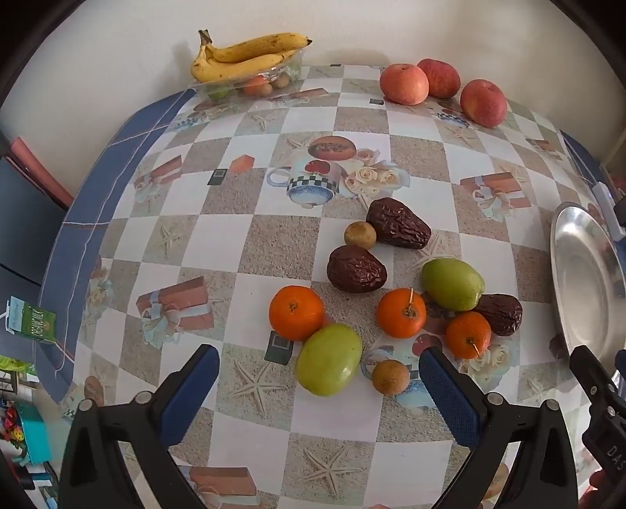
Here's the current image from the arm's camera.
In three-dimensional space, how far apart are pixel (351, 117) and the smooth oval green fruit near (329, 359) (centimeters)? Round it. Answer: They're about 28 cm apart.
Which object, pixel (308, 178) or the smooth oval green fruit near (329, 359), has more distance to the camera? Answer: pixel (308, 178)
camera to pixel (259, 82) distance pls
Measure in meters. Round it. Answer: 0.28 m, roughly.
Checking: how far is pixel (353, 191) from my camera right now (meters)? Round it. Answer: Close to 0.22 m.
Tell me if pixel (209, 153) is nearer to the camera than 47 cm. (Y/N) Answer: Y
